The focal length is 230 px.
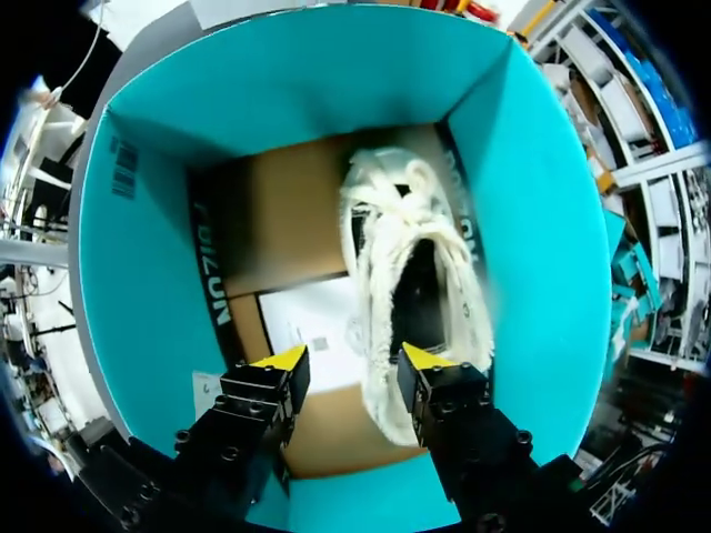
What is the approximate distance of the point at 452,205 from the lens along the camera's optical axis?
0.708 ft

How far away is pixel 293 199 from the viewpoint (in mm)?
213

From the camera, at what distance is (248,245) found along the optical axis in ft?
0.687

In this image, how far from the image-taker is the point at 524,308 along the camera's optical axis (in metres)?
0.151

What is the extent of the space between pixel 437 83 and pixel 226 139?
0.187m

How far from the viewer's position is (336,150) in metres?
0.215

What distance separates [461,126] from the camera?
178 millimetres

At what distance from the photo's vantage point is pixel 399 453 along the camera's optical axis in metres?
0.216

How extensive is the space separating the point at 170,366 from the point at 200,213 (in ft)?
0.476

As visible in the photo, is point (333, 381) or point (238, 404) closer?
point (238, 404)

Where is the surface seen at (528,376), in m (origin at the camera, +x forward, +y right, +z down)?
(0.143, 0.147, 0.097)

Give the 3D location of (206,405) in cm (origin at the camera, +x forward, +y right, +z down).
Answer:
(11.9, -10.6, 10.1)

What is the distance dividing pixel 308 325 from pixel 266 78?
20.8 cm

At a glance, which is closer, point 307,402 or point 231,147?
point 231,147

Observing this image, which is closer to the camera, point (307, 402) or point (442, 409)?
point (442, 409)

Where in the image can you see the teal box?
[144,255]

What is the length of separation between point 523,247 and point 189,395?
260 mm

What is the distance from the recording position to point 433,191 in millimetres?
150
